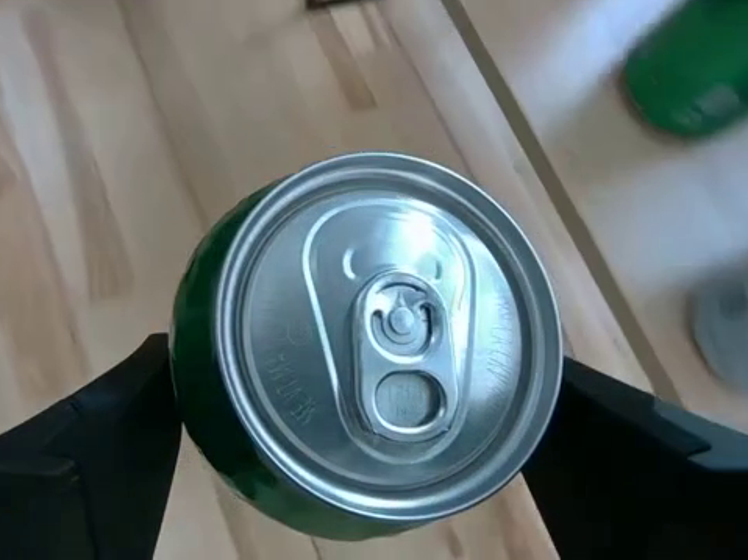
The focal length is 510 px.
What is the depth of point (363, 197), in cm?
7.7
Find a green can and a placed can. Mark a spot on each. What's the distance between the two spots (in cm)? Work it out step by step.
Green can: pixel (722, 60), depth ≈ 21.6 cm
Placed can: pixel (367, 354), depth ≈ 7.0 cm
Difference across the image ≈ 19.9 cm
Depth difference = 21.6 - 7.0 = 14.6 cm
Total distance = √(difference across the image² + depth difference²) = √(19.9² + 14.6²) = 24.7 cm
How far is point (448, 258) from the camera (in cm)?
7.8
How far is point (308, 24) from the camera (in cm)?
42.3
